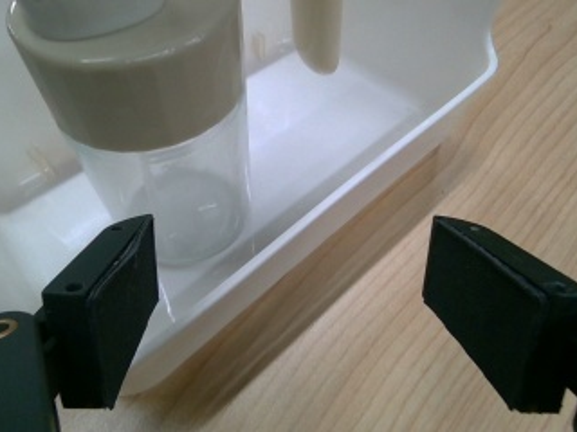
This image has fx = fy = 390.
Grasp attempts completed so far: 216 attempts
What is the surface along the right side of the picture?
It is a light tabletop with a wood-grain look.

From the camera, how far is point x=413, y=98?
23.4 cm

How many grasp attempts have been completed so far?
So far, 216 attempts have been completed.

Report the depth value at point x=552, y=155.
22.2 cm

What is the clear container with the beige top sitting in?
It is sitting in a white plastic tray.

Which one is more distant from the lens: the point located at x=136, y=76 or the cream handle located at x=316, y=35?
The cream handle

Tell me how far it is between the point located at x=136, y=76 and the cream handle located at x=316, y=35.
7.2 cm

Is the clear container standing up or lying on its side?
Standing upright

